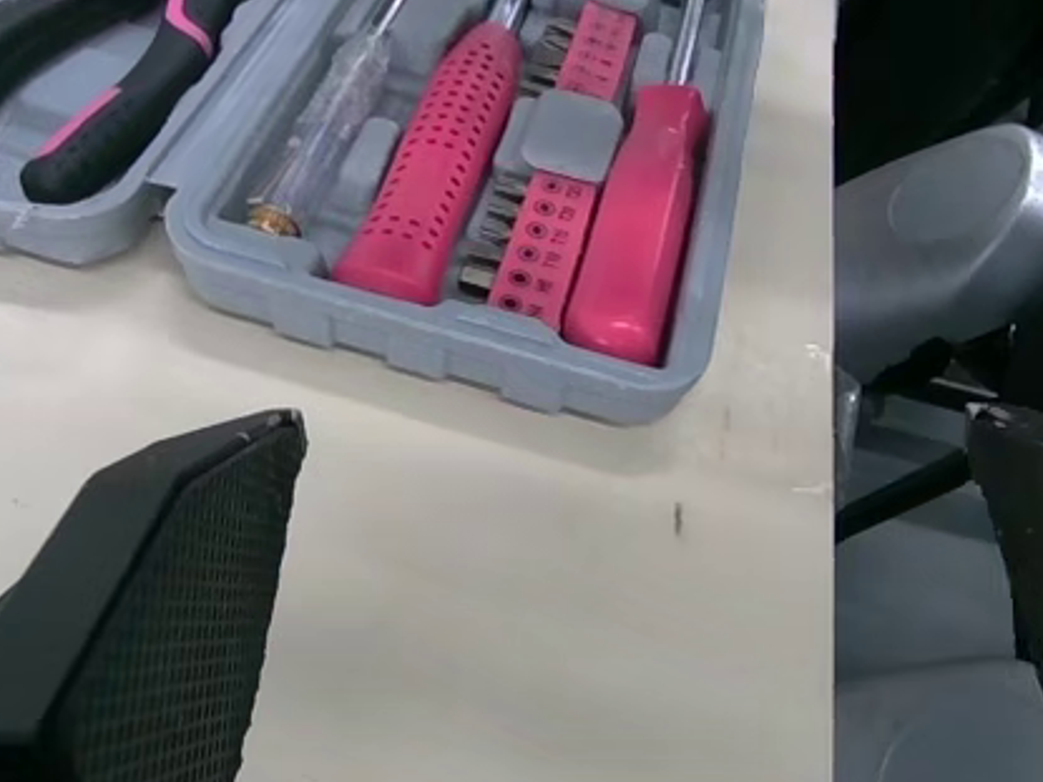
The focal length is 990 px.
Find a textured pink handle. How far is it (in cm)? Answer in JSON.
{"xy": [438, 172], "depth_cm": 23.2}
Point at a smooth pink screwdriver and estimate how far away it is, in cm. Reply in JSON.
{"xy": [639, 217], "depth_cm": 23.1}
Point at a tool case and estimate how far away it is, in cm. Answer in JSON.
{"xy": [511, 358], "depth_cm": 20.1}
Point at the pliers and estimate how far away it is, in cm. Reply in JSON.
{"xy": [157, 81], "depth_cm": 23.2}
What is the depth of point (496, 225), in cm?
23.4
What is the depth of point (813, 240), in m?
0.27
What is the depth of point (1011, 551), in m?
0.09
